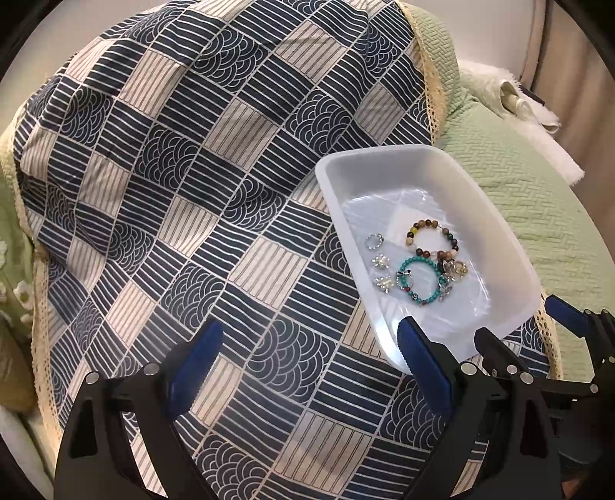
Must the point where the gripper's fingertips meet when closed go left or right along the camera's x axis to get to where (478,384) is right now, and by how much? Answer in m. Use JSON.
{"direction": "right", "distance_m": 0.058}

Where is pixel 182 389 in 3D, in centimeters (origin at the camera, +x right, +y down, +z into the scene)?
(-4.4, 4.7, 6.6)

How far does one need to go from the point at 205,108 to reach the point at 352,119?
19.8 cm

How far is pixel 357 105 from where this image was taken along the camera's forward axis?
28.0 centimetres

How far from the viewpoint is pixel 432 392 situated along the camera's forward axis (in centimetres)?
6.7

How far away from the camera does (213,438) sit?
0.17m

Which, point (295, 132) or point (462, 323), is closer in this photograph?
point (462, 323)

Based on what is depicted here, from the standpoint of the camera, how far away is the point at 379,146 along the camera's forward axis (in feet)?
1.11

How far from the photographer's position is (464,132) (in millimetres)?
316

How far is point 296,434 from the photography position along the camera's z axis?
180 millimetres

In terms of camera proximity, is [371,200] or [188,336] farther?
[371,200]

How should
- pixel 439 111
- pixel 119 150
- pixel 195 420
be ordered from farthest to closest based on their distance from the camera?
pixel 439 111 → pixel 119 150 → pixel 195 420

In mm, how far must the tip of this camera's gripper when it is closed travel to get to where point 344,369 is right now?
123

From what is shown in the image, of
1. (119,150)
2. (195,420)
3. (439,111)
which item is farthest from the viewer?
(439,111)

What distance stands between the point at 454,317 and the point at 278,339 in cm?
20.6

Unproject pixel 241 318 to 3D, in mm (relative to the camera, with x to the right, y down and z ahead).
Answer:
(-72, 70, 251)

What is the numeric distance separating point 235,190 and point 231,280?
0.13 m

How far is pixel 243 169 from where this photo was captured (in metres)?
0.30

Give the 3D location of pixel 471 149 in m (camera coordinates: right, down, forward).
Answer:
(0.284, -0.183, 0.303)

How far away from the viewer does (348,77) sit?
0.25 metres

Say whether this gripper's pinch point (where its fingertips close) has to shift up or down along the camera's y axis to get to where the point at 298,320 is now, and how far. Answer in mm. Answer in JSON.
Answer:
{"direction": "down", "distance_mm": 36}

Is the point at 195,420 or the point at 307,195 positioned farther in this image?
the point at 307,195

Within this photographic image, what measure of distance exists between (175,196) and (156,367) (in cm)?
28.2

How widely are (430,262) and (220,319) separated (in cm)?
26.5

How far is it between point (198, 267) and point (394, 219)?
280 mm

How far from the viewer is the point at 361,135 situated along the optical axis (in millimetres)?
320

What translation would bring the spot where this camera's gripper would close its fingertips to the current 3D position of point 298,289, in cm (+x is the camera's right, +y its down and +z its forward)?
(-1.0, 0.4, 14.0)
